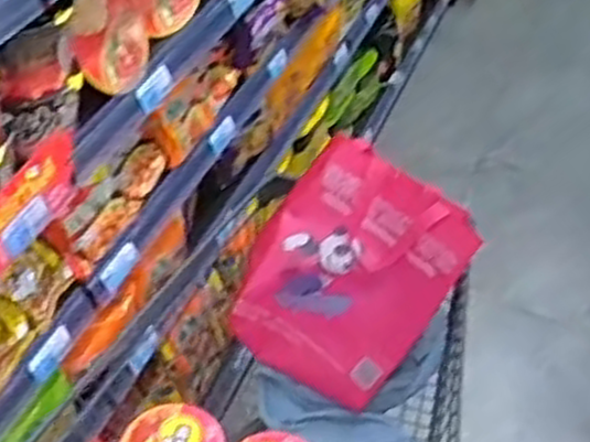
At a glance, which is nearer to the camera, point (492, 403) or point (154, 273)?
point (154, 273)

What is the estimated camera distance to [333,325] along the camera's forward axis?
1.304 metres

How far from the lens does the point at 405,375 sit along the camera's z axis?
53.58 inches

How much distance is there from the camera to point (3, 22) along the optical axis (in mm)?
860

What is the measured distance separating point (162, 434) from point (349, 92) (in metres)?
1.528

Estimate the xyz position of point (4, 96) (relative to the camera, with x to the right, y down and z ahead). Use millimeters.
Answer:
(-338, -145, 1010)

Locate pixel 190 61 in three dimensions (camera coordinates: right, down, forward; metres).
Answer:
(-0.167, -0.255, 1.379)

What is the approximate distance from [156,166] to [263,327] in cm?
30.8

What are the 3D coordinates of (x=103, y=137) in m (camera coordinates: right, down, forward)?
(-0.262, -0.115, 1.185)

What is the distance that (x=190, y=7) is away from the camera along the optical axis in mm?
1315

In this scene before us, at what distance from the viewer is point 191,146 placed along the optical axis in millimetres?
1451

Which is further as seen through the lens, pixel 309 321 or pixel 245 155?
pixel 245 155

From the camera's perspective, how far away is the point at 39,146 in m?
1.027

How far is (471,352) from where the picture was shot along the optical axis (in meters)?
2.103

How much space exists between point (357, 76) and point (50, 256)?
147.7cm

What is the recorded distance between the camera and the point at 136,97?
120.3cm

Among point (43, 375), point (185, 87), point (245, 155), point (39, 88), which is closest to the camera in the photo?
point (39, 88)

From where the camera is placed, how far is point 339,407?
132.3 centimetres

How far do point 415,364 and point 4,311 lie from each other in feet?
2.114

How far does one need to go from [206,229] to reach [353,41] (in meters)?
0.870

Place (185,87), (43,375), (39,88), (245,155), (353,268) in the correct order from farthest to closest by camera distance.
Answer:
(245,155), (185,87), (353,268), (43,375), (39,88)

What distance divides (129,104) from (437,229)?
0.462 meters

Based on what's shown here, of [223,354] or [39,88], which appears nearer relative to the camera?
[39,88]
